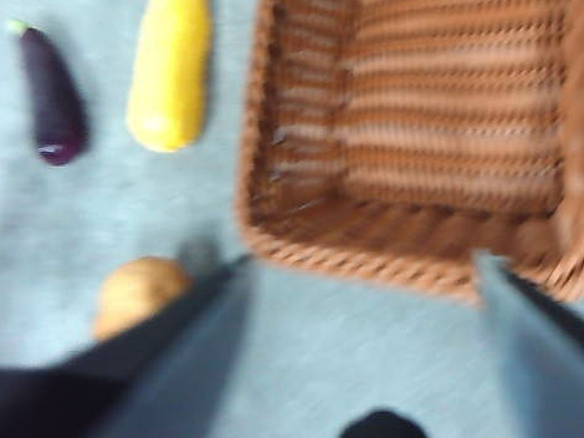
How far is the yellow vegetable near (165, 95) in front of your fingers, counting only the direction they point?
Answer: 25.8 cm.
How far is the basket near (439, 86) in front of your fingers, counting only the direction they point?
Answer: 18.7 cm.
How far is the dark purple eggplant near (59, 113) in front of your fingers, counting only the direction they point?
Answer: 31.4 cm.
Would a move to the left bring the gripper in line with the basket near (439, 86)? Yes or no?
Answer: No.
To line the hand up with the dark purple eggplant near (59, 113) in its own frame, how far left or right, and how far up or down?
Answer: It's 25.0 cm to the left and 5.6 cm down in the gripper's frame.
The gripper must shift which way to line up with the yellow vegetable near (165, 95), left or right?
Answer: Left, I think.
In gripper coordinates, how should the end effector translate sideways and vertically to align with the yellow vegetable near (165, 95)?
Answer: To line the gripper up with the yellow vegetable near (165, 95) in its own frame, it should move 14.3 cm to the left and 2.6 cm down.
